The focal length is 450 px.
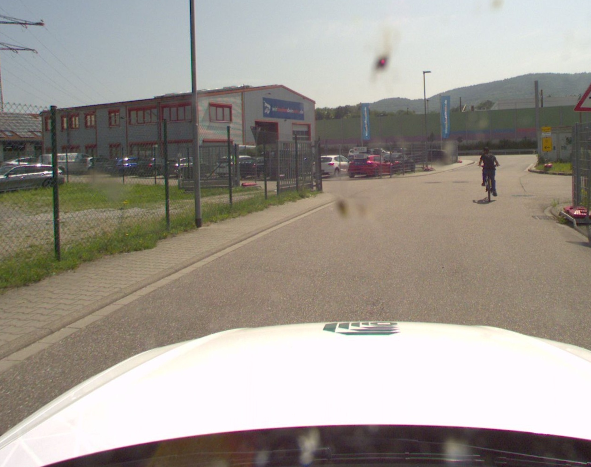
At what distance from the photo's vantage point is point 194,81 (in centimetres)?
891

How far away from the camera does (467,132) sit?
2682 inches

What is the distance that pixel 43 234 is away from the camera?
11.9 meters

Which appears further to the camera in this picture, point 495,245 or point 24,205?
point 24,205

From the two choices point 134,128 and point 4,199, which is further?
point 134,128

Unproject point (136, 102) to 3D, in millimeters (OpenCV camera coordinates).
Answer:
(-14253, -11823, 41852)

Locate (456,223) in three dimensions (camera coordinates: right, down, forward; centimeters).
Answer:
(338, -19, 921)

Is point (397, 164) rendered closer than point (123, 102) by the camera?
Yes

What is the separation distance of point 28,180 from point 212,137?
1793 cm

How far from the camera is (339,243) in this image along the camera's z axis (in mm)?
7579

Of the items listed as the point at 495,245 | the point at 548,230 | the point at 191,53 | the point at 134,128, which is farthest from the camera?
the point at 134,128

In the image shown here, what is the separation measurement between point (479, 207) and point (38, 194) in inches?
806

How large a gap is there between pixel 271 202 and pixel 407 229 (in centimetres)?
516

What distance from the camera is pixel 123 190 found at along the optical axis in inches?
888

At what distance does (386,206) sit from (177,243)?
6.10 metres

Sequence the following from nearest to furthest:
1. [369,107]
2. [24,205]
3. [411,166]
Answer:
1. [24,205]
2. [411,166]
3. [369,107]

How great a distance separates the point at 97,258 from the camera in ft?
22.6

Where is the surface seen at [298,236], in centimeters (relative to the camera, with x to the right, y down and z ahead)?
(10, 4, 819)

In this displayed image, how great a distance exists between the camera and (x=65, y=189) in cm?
2538

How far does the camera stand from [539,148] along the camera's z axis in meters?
33.0

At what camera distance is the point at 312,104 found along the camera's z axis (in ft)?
180

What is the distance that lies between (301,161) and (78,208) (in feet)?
26.7

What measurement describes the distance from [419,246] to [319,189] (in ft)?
34.5
